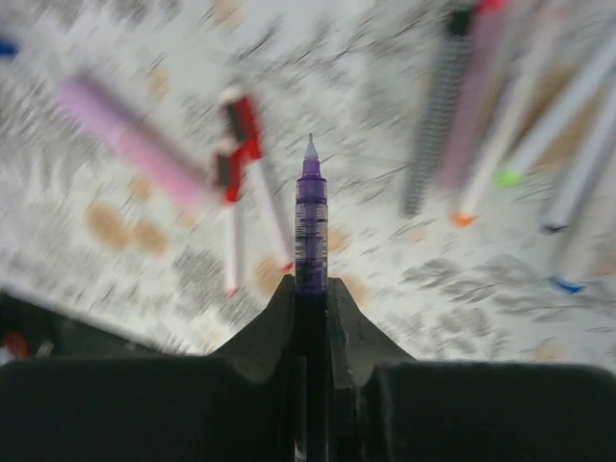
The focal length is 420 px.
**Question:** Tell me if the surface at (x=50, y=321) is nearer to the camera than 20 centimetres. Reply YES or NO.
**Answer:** NO

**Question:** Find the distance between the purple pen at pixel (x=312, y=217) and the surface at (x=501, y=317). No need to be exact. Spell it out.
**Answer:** Sixteen centimetres

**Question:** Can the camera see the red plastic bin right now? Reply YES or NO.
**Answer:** NO

